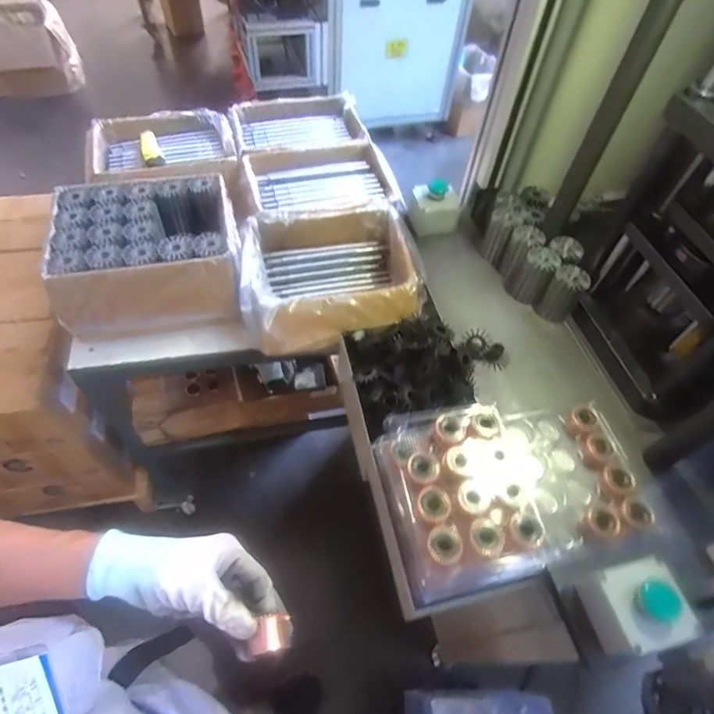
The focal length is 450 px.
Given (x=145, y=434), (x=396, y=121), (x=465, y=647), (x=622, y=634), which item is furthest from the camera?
(x=396, y=121)

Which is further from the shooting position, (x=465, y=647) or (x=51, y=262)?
(x=465, y=647)

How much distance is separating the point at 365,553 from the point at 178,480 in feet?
2.04

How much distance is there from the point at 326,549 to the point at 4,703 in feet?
4.26

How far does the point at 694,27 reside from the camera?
721mm

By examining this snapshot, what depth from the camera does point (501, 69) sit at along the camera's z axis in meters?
0.70

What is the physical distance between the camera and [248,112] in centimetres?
110.5

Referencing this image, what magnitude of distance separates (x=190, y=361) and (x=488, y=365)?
0.53 metres

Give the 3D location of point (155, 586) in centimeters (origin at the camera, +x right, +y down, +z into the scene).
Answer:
(-16.7, 19.0, 37.5)

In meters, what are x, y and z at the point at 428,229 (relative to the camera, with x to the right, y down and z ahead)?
(0.133, -0.238, 0.841)

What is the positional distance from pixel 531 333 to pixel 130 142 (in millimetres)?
968

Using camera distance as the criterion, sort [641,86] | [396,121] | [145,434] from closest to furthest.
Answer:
1. [641,86]
2. [145,434]
3. [396,121]

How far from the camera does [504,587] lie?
538 millimetres

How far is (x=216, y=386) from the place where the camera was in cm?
111.1

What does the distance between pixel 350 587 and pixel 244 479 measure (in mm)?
474

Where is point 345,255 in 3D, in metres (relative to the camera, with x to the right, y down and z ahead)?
(-0.022, -0.200, 0.893)

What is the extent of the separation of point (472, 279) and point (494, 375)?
20.4 centimetres

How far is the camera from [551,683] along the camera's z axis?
112.3 cm

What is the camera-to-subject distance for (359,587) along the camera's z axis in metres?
1.41

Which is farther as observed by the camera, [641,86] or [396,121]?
[396,121]

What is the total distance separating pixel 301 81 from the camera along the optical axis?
228.4 cm

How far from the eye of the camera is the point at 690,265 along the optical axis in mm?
578

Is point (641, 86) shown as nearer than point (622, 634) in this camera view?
No
